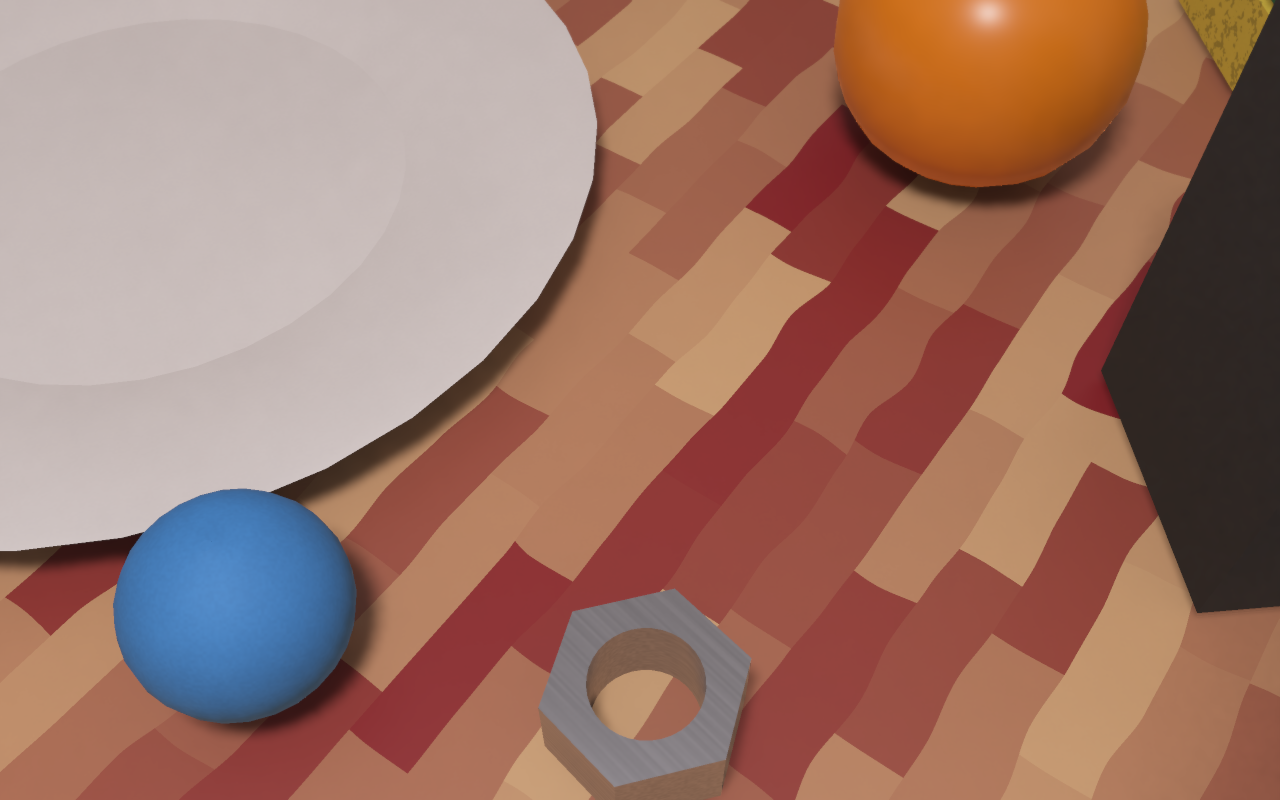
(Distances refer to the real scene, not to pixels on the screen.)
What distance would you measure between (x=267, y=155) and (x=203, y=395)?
0.078 m

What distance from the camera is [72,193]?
0.982 feet

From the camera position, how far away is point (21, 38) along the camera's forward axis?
0.332 meters

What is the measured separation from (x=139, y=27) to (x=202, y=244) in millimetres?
88

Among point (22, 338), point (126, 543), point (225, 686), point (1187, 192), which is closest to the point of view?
point (225, 686)

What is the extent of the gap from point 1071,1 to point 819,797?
0.546 feet

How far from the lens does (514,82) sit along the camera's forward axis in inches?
12.21

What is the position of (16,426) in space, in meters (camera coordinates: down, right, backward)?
(0.005, -0.126, -0.251)

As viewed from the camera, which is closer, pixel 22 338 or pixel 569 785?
pixel 569 785

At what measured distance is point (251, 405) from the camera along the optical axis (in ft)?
0.827

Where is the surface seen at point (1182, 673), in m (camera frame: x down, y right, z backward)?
(0.050, 0.100, -0.228)

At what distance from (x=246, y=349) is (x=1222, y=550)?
0.199 m

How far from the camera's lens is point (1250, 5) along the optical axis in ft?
1.024

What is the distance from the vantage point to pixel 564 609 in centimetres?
23.7

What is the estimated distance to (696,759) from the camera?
7.93 inches

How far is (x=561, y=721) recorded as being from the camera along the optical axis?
205 millimetres

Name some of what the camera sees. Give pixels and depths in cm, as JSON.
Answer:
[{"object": "nut", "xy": [638, 646], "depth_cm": 22.1}]

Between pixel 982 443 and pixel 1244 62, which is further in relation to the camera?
pixel 1244 62
